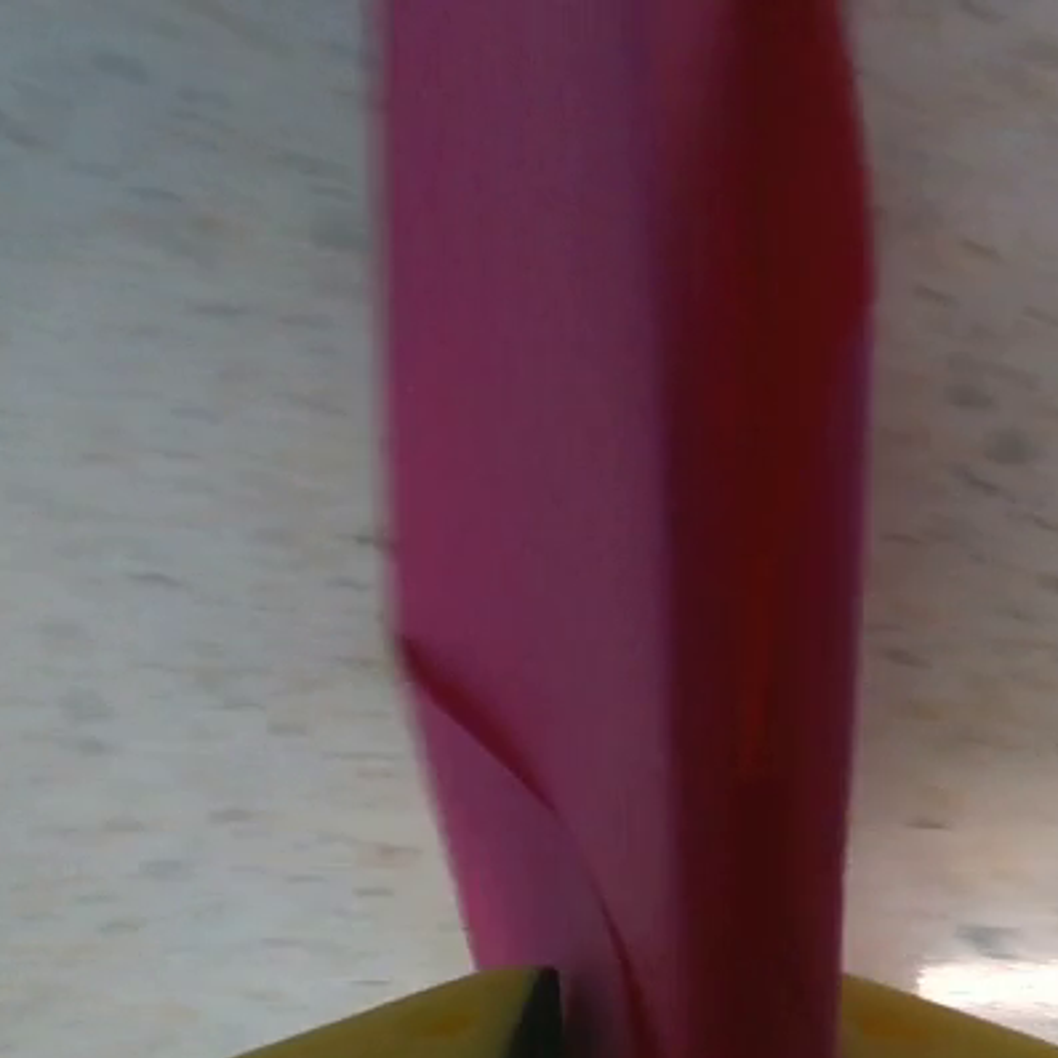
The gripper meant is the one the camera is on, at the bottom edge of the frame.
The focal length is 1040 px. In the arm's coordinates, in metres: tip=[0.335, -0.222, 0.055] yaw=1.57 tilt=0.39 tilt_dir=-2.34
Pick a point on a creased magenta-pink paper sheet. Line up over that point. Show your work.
Creased magenta-pink paper sheet: at (630, 214)
Spot straight below the gripper: (759, 847)
Error right in the image ≈ -0.010 m
Error up in the image ≈ 0.073 m
Image right, in the arm's axes = (cos(yaw), sin(yaw)) = (cos(1.57), sin(1.57)) = (0.001, 1.000)
Image up, in the arm's axes = (-sin(yaw), cos(yaw)) = (-1.000, 0.001)
Move = error right · image right + error up · image up = -0.010 · (0.001, 1.000) + 0.073 · (-1.000, 0.001) = (-0.073, -0.010) m
Goal = tip + move = (0.335, -0.222) + (-0.073, -0.010) = (0.262, -0.232) m
Length of the move = √((-0.073)² + (-0.010)²) = 0.074 m
Lined up before the move (within 0.02 m)? 0.074 ≥ 0.02, so no
